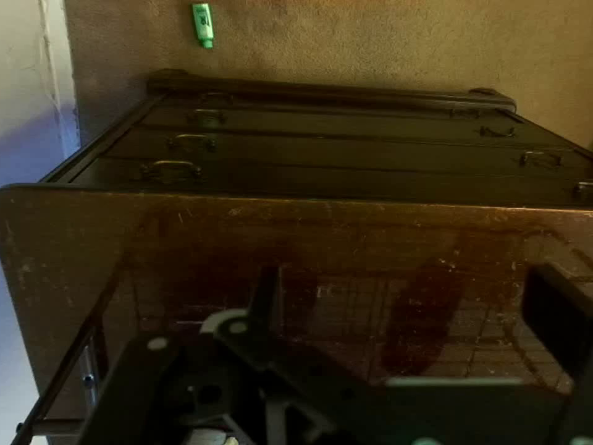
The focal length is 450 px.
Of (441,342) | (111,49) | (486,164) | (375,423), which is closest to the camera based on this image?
(375,423)

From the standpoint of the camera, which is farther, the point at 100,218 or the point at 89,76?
the point at 89,76

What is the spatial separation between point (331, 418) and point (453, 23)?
1.202 m

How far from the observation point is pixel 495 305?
56.7 centimetres

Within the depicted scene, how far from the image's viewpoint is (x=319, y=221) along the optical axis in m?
0.505

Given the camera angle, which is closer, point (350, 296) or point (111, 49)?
point (350, 296)

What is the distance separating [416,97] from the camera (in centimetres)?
108.1

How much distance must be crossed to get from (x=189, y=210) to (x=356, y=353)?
0.289 meters

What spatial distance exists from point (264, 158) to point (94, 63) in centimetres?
72.5

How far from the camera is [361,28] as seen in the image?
109.9 centimetres

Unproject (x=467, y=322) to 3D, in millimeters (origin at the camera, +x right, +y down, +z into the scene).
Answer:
(224, 131, 581)

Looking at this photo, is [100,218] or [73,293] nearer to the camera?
[100,218]

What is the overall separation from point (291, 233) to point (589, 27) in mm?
1069

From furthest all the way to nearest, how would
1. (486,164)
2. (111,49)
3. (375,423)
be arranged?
(111,49)
(486,164)
(375,423)

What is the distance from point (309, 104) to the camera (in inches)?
40.81

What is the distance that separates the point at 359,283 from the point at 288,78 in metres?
0.756

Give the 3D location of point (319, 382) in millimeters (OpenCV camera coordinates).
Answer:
(5, 31, 87)

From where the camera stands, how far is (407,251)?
0.526m

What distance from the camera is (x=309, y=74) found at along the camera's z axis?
3.766 feet

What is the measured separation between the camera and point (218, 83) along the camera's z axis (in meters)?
1.095

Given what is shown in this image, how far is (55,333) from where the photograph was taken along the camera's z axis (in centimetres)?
56.4

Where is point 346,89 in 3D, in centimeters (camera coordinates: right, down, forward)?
(12.3, -32.3, 110.2)

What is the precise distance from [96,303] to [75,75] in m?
0.802
